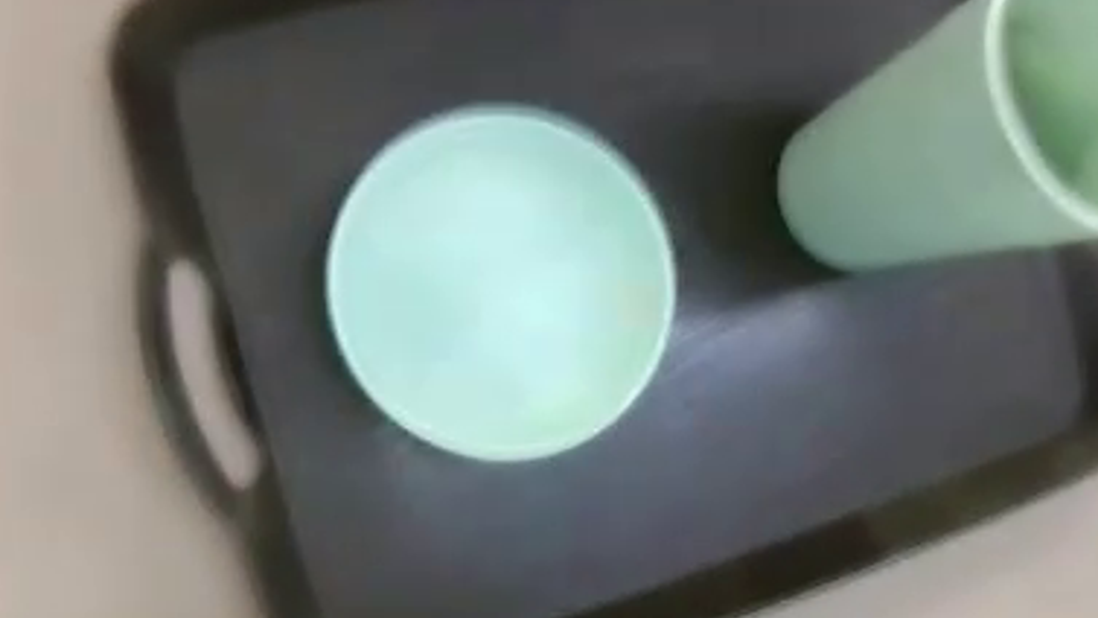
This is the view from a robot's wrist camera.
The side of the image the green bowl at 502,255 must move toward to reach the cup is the right.
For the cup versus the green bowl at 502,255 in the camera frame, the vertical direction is up.
